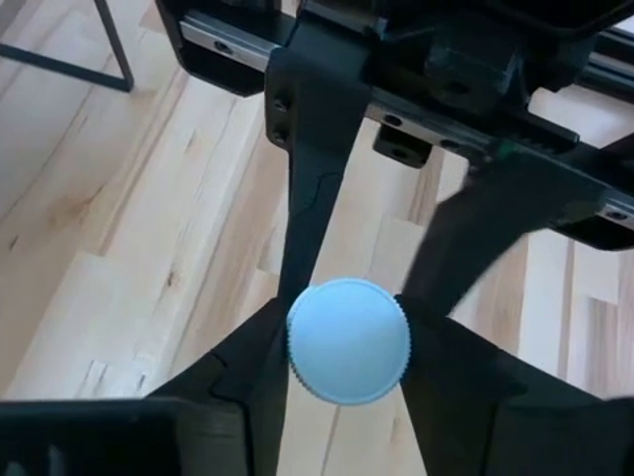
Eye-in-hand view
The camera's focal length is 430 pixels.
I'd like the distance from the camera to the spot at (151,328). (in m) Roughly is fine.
Roughly 0.30 m
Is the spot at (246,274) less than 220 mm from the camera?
No
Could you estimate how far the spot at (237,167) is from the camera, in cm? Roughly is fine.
Roughly 36 cm
